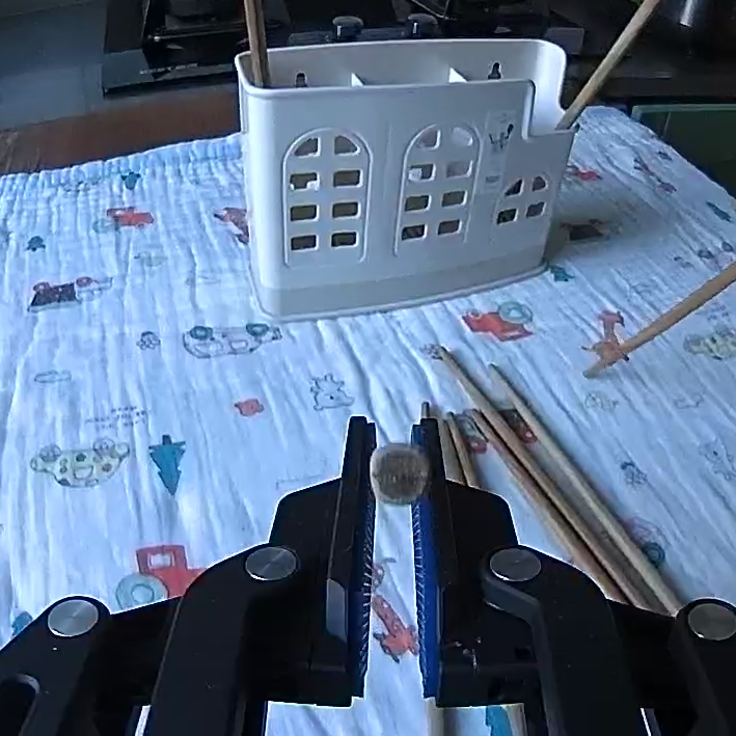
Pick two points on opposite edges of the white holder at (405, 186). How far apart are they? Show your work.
Actual span ≈ 15.5 cm
Edges: (400, 41), (421, 302)
Apparent span = √((421 - 400)² + (302 - 41)²) = 262 px
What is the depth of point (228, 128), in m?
0.559
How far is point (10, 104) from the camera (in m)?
0.612
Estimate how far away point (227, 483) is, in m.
0.277
